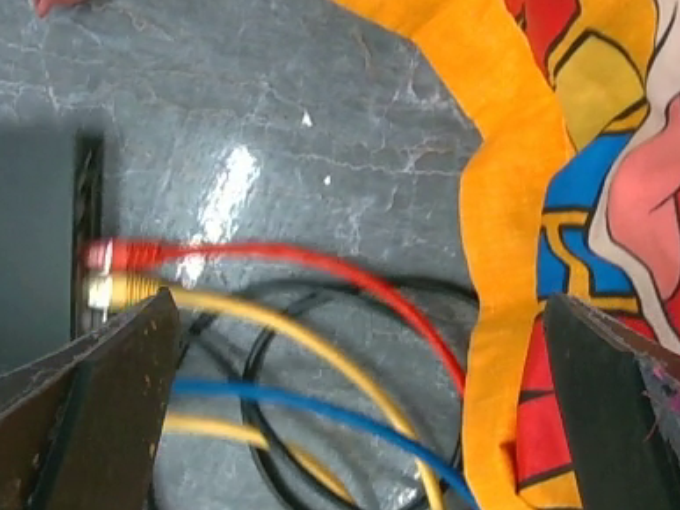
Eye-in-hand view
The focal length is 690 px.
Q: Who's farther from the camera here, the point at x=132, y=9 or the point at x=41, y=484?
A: The point at x=132, y=9.
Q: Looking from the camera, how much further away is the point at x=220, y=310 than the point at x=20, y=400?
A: About 22.9 cm.
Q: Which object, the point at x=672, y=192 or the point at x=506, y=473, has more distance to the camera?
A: The point at x=506, y=473.
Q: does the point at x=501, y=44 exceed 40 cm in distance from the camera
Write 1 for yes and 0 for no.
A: 0
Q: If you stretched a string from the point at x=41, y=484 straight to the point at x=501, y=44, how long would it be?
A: About 23.7 cm.
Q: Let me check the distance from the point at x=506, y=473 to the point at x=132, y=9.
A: About 25.9 cm.
